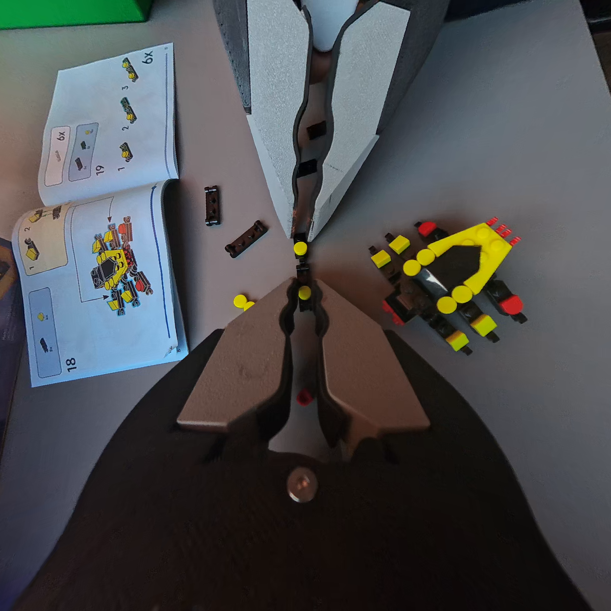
The point at 609,464 and the open instruction booklet at pixel 99,231 sit about 29.7 centimeters from each other.
The point at 412,410 and the point at 210,269 sit about 14.2 centimeters from each other.
The point at 131,154 and the point at 179,392 sit about 19.8 centimeters from each other.
The point at 261,313 and the point at 579,244 sit about 18.1 centimeters from each other.
Between the point at 261,313 and the point at 210,269, the one more in the foreground is the point at 261,313.
From the viewpoint of this photo, the open instruction booklet at pixel 99,231 is 15.7 centimeters away.
From the viewpoint of this photo, the point at 131,154 is 18.6 centimeters away.
The point at 579,244 is at a depth of 14.4 centimeters.
